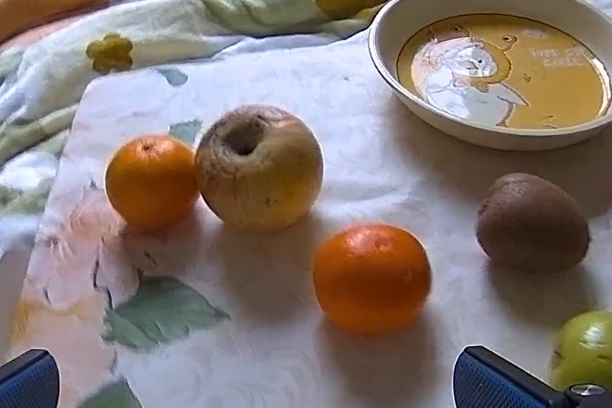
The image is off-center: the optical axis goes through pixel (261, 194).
Could you estimate the x, y, z coordinates of the kiwi relative to the camera? I'd like them in centimetres, and the axes are x right, y down, z forward.
Answer: (13.7, 0.5, 28.3)
